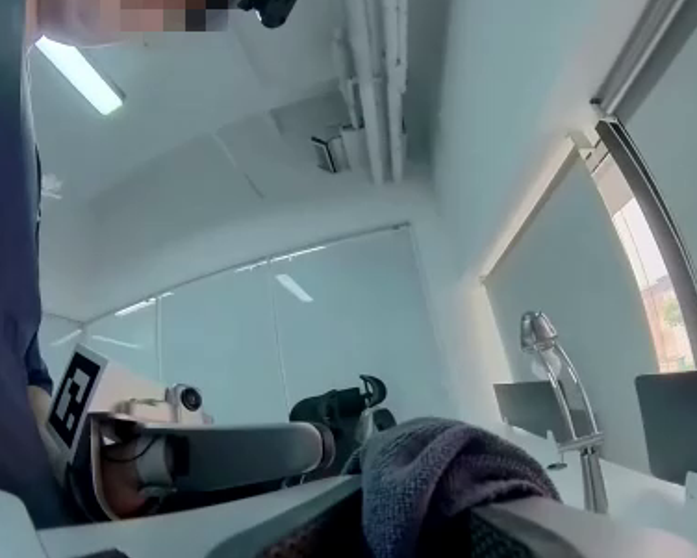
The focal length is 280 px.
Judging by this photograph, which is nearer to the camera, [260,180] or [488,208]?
[488,208]

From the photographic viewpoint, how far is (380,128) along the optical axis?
2010 mm

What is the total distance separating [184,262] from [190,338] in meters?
0.738

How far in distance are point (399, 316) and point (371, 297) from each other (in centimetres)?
26.1

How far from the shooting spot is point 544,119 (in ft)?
2.319

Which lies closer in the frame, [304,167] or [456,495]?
[456,495]

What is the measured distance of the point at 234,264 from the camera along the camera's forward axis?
8.228ft

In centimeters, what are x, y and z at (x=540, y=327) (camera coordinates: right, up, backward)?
(27.9, -6.1, -34.4)

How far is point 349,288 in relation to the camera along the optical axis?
222.4 centimetres

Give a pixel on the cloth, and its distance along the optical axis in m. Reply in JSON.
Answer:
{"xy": [430, 471], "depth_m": 0.069}

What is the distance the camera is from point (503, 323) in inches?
65.33

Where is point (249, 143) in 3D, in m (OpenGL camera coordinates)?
(-1.002, 1.355, -2.795)

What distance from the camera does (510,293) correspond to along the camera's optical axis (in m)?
1.466

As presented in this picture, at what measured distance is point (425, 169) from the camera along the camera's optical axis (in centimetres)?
244.6

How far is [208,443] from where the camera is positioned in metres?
0.115

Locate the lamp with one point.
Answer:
[562, 386]

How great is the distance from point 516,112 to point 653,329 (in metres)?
0.842

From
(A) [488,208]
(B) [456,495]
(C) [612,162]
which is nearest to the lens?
(B) [456,495]

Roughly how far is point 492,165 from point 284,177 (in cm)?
202.2
